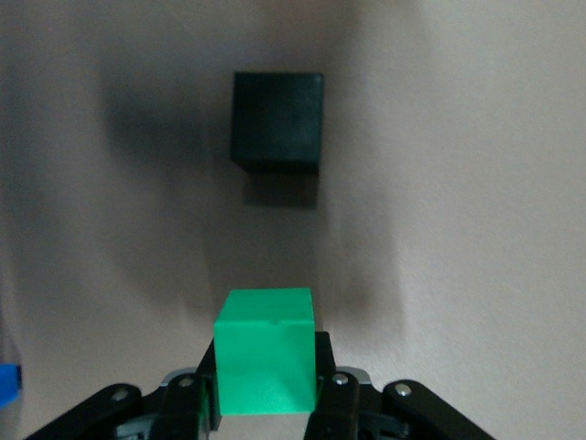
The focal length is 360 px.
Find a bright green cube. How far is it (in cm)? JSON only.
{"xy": [265, 325], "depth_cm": 12.4}
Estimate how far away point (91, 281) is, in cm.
17.7
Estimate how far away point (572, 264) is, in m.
0.163
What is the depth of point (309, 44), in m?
0.171
